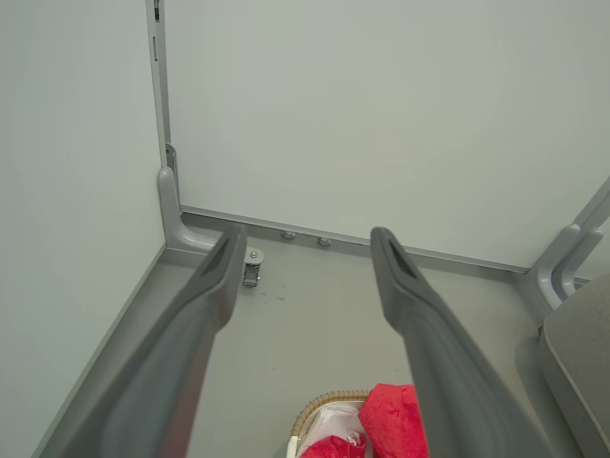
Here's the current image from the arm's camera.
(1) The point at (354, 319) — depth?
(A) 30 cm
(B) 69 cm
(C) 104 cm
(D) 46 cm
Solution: B
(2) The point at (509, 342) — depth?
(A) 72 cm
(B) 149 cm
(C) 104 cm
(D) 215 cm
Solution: A
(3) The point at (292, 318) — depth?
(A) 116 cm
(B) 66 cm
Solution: B
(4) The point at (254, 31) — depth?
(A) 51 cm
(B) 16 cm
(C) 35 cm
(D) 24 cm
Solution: A
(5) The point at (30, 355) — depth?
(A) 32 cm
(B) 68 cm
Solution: A
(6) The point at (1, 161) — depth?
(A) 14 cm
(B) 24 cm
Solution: B
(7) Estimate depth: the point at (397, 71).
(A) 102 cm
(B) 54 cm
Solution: B
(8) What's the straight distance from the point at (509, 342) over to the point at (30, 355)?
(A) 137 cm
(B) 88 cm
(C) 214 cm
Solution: B
